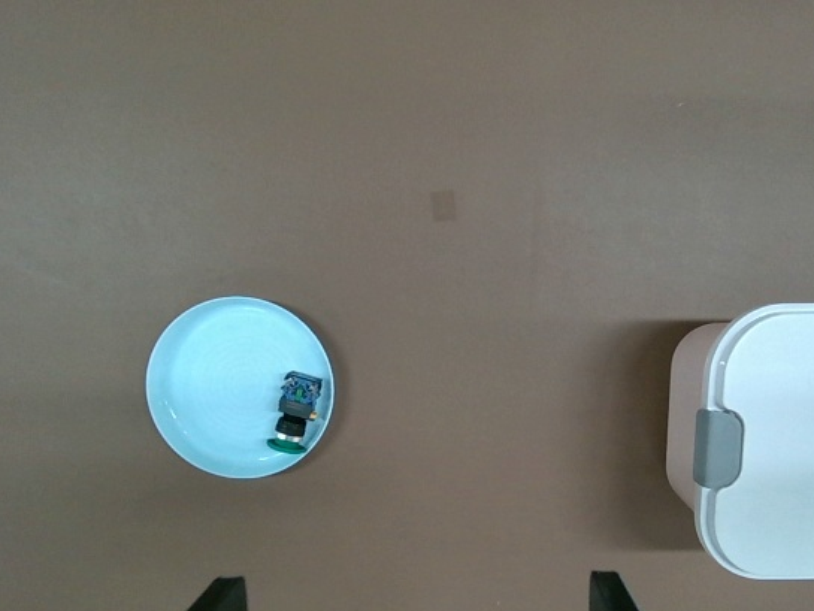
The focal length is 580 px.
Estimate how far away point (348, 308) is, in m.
0.595
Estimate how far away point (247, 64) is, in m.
0.561
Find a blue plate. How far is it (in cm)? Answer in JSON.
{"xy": [220, 362], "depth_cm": 59.1}
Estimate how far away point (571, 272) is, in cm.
60.5
